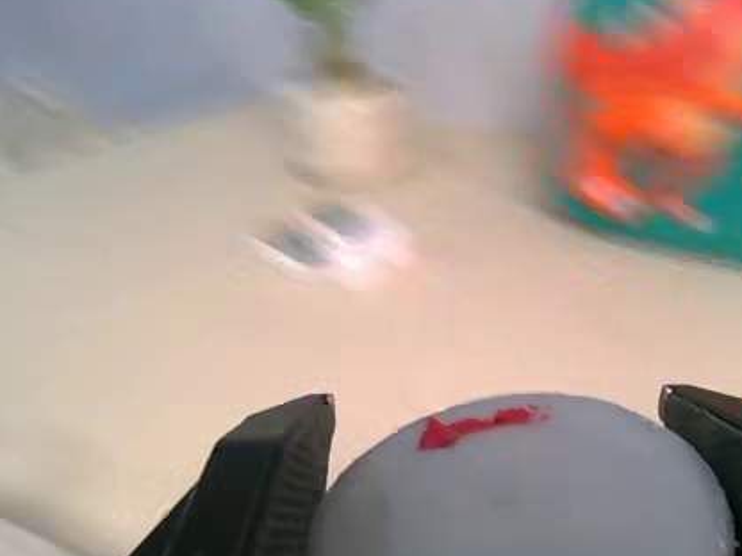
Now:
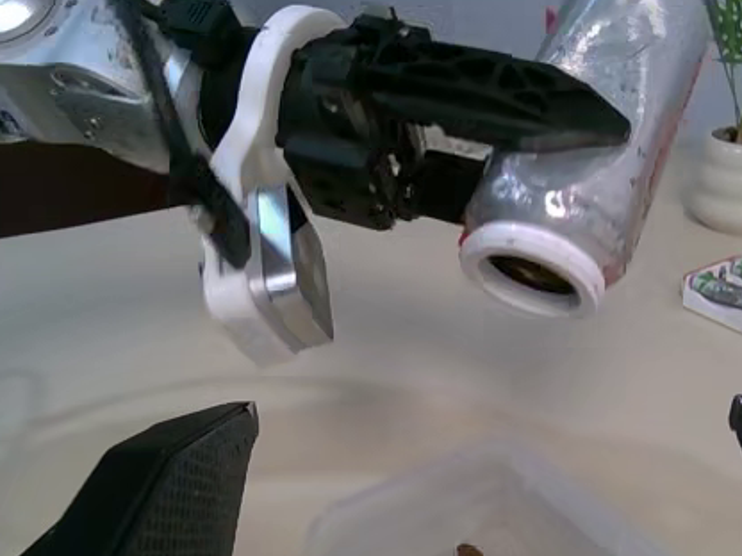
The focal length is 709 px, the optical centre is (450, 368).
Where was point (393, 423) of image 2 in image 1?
out of view
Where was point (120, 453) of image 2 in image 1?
on the gripper
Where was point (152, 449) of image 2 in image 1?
on the gripper
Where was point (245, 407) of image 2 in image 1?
on the gripper
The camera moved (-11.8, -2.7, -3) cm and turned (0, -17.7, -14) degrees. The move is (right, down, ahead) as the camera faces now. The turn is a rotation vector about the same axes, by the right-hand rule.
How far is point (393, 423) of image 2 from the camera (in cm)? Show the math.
In image 1: out of view, so can't triangulate
Estimated depth ≈ 39.7 cm
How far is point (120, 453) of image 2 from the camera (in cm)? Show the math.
In image 1: it moves with the camera, so can't triangulate
Estimated depth ≈ 7.7 cm
